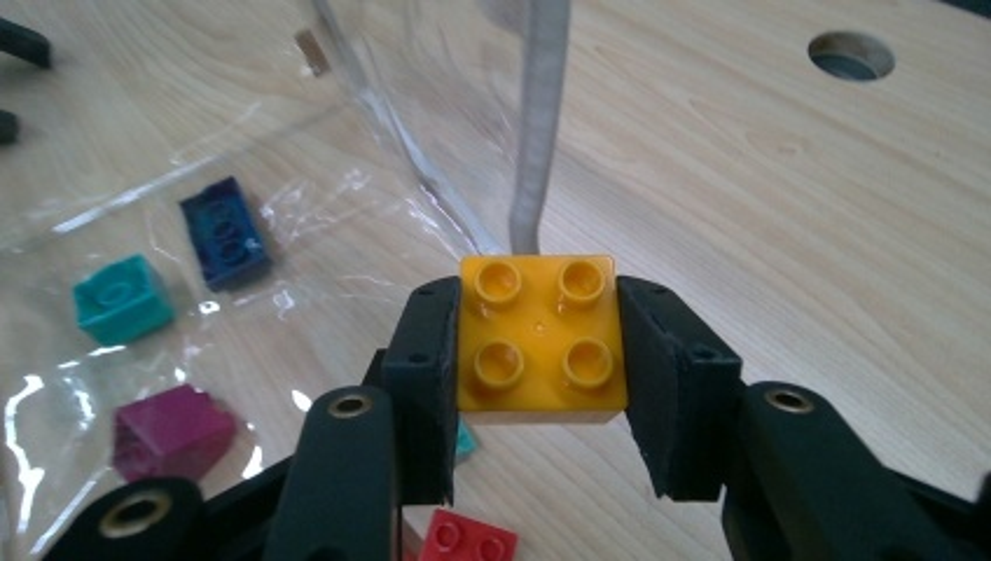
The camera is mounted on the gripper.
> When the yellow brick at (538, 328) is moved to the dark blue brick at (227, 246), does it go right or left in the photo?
Left
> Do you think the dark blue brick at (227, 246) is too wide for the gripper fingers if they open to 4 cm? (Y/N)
N
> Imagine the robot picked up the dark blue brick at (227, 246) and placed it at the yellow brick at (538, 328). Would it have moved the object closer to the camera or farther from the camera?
Closer
